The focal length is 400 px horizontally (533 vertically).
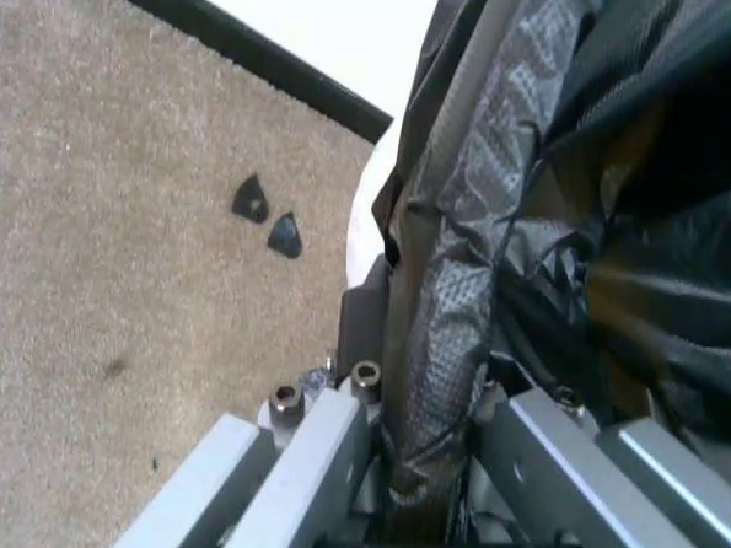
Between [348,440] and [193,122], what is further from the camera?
[193,122]

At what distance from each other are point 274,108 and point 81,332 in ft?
1.01

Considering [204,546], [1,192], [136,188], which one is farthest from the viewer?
[136,188]

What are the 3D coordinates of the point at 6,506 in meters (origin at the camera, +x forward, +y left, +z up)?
(0.324, 0.296, -0.144)

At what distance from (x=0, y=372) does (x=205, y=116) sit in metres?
0.28

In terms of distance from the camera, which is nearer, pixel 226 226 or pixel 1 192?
pixel 1 192

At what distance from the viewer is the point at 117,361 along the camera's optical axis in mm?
393

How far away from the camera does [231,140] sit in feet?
1.65

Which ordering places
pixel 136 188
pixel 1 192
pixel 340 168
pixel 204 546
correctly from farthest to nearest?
pixel 340 168 > pixel 136 188 > pixel 1 192 > pixel 204 546

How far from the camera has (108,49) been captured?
17.05 inches

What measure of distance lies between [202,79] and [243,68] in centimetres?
5.9

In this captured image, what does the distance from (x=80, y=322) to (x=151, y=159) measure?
0.493 feet

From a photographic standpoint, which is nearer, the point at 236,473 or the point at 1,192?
the point at 236,473

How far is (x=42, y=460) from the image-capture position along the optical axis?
34.4 cm

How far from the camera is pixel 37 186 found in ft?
1.25

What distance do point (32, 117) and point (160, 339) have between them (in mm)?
202

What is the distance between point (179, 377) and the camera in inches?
16.65

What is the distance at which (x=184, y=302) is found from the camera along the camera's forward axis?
440 mm

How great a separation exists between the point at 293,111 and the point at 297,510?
545 mm

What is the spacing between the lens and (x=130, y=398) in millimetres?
393

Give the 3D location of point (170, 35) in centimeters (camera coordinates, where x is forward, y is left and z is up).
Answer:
(47.5, 23.4, 21.5)

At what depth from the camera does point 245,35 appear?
490mm

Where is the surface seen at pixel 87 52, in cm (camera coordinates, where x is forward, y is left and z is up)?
(42.1, 29.6, 17.7)
